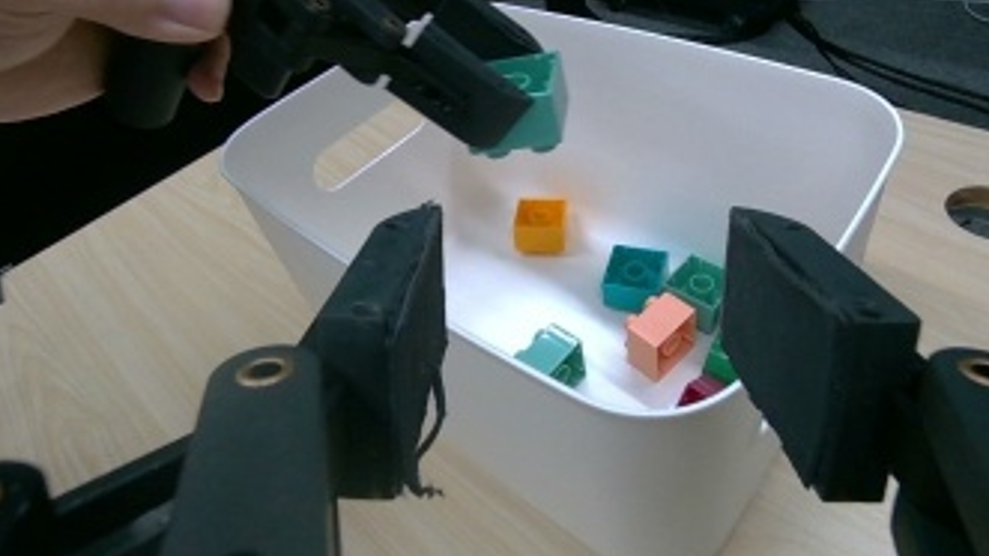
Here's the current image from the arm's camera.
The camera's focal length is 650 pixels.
### Which way, right or left, is the wrong direction to pan the camera to centre the bin near 793,109?
(a) left
(b) right
a

### To get the bin near 793,109 out of the picture by the shortest sideways route, do I slide it left or right?
(a) left
(b) right
b

### To move the salmon brick near 661,333 away from the middle of the image, do I slide it left or right?
(a) left
(b) right
b

